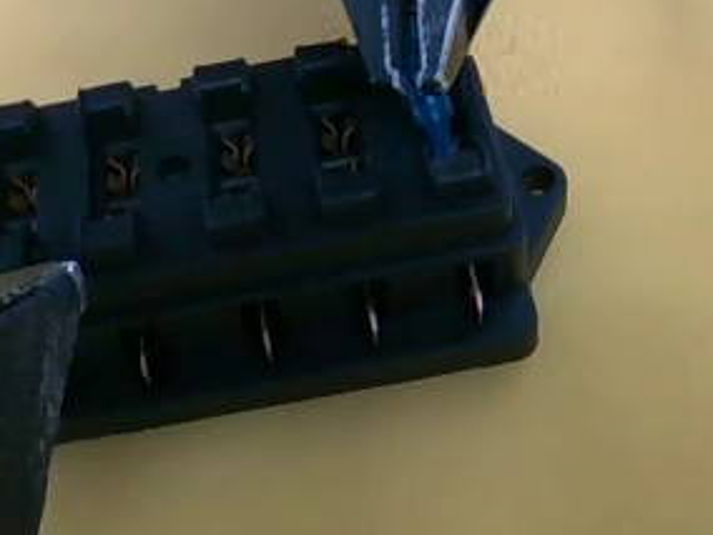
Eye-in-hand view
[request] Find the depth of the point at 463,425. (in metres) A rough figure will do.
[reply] 0.14 m
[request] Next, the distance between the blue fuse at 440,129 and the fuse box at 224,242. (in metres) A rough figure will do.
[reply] 0.03 m
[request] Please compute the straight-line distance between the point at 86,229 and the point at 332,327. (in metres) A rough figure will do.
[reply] 0.04 m
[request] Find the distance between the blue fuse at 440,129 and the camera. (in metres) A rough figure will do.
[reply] 0.13 m
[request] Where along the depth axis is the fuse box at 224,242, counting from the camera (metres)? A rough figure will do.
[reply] 0.13 m
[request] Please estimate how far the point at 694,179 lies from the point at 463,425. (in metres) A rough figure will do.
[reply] 0.05 m
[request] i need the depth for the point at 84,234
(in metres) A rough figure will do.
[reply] 0.13 m
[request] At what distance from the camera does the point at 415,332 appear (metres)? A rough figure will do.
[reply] 0.14 m
